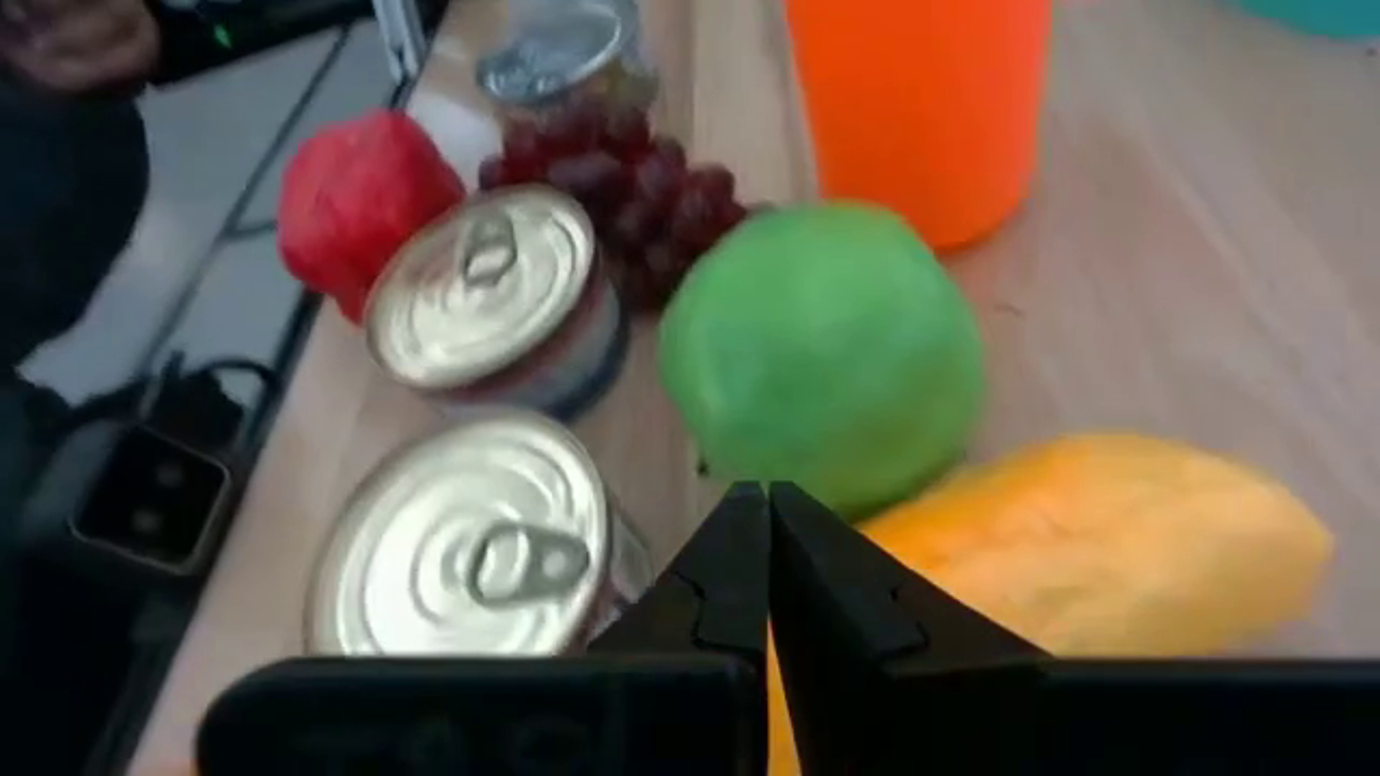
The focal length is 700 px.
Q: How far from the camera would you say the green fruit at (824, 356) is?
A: 14.6 cm.
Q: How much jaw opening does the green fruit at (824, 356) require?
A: 6.7 cm.
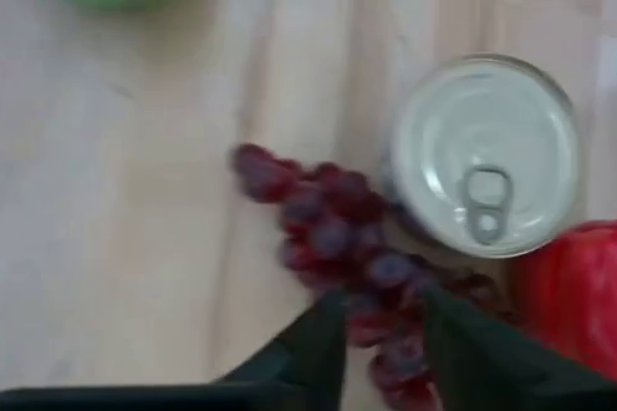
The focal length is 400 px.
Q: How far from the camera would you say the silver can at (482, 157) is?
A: 17.2 cm.
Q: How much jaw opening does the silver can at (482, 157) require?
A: 8.5 cm.
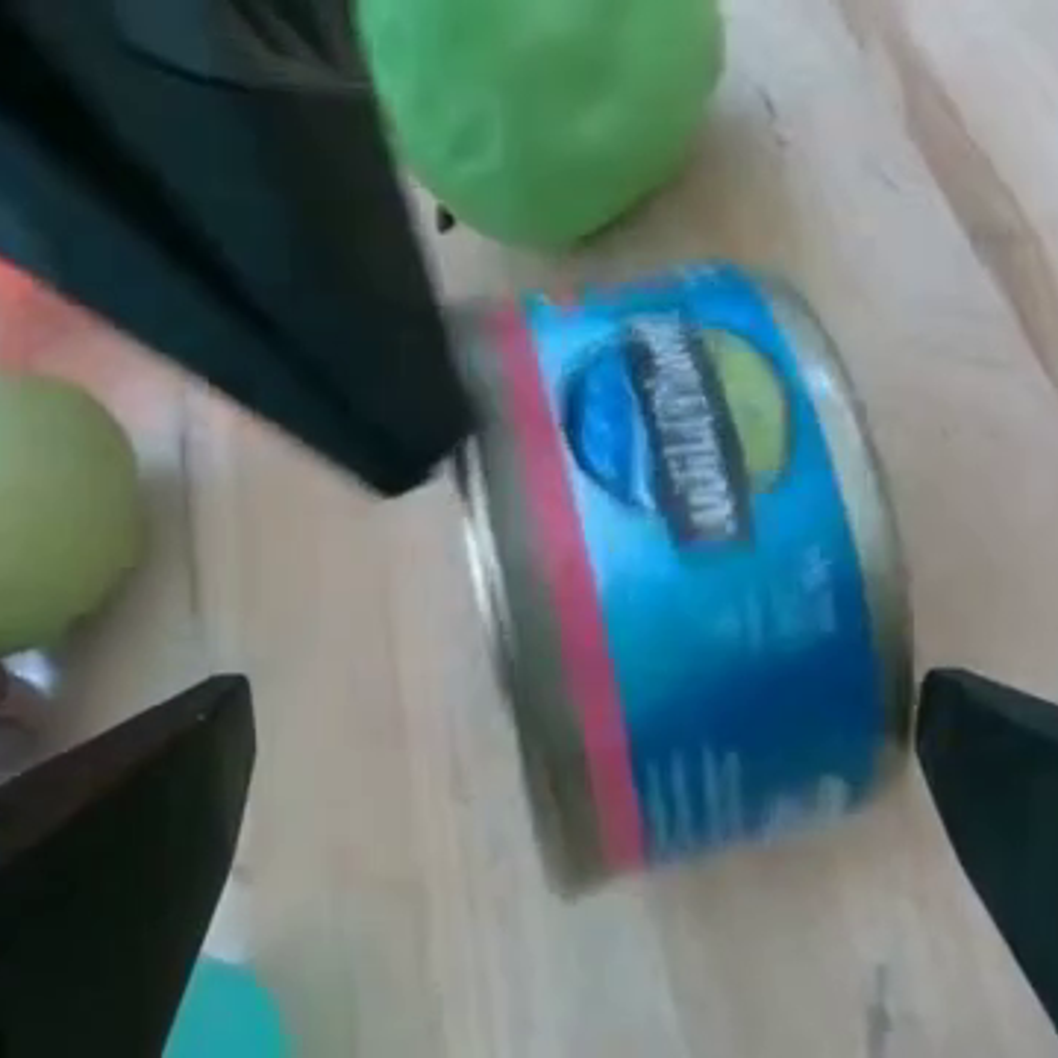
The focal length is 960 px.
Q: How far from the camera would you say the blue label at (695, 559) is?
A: 10.1 cm.
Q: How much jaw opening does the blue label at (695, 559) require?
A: 2.8 cm.
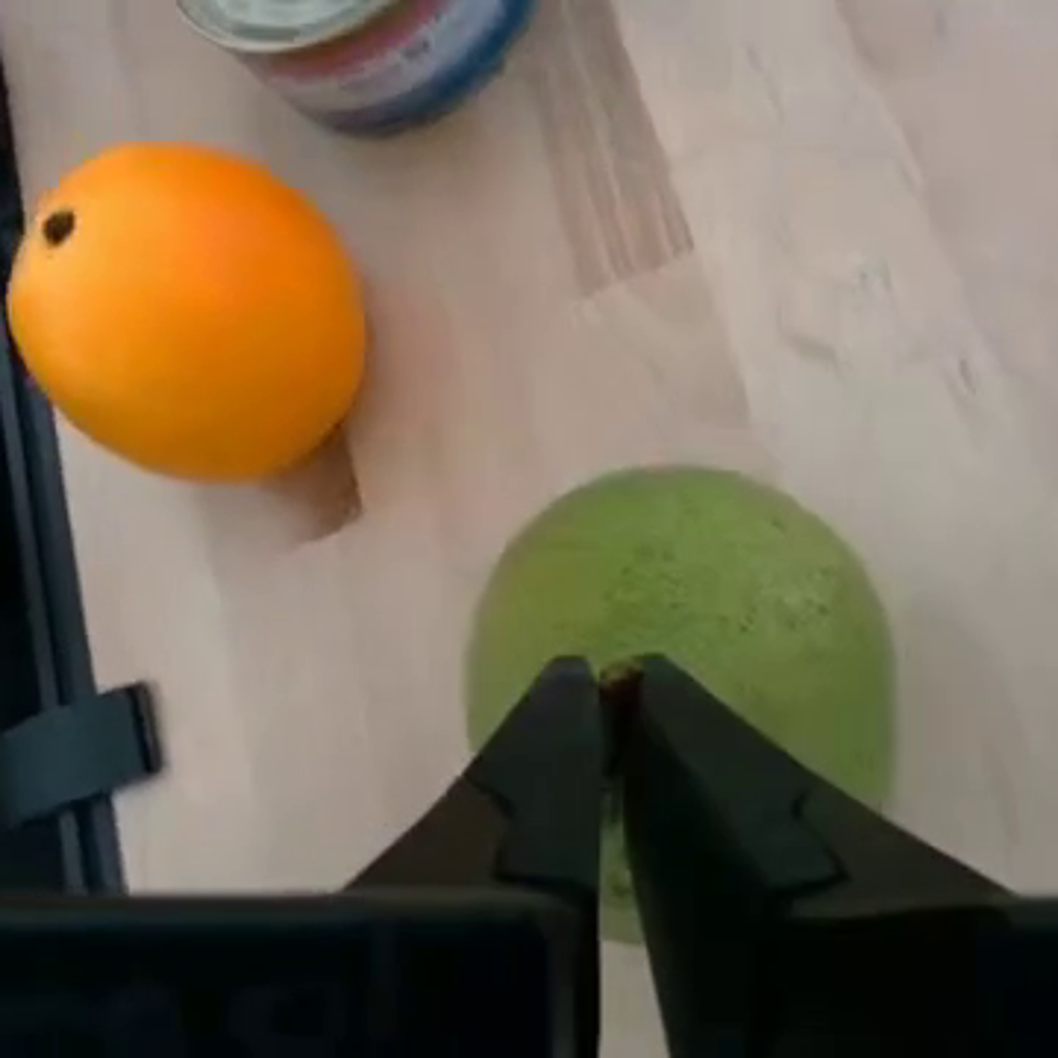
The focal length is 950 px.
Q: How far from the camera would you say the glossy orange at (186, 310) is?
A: 18.4 cm.
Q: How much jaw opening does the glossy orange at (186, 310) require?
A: 7.5 cm.
